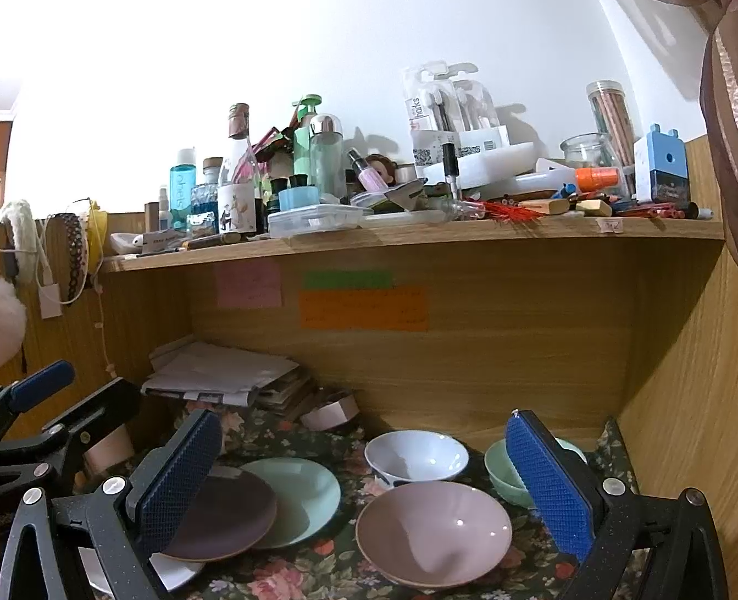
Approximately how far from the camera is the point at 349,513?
368 mm

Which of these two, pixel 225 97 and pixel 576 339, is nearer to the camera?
pixel 576 339

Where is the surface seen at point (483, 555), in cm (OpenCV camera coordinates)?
(11.9, 25.7, 25.9)

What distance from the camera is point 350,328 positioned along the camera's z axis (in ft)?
1.721

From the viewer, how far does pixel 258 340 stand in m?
0.583

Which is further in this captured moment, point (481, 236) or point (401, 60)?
point (401, 60)

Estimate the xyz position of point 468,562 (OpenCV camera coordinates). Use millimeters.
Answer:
(105, 269, 263)

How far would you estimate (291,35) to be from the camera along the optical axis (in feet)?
1.553

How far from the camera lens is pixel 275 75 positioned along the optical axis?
498mm

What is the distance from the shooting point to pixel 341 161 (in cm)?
38.3

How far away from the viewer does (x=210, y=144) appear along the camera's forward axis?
560mm

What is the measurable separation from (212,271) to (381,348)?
0.344 metres

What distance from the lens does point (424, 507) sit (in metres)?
0.338

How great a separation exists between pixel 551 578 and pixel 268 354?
1.799 ft

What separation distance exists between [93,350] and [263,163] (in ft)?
1.289

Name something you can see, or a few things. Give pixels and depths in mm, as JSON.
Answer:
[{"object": "pink bowl", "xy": [432, 533], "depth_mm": 315}]

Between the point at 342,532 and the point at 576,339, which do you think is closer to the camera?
the point at 342,532

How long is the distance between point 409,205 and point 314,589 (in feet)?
1.216
